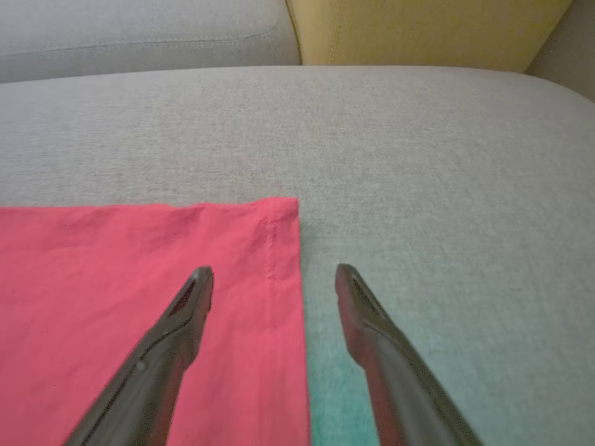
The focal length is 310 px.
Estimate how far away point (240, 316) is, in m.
0.137
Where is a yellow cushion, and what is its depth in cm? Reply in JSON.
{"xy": [458, 33], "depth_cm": 35.1}
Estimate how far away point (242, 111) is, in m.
0.228
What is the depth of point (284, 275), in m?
0.146
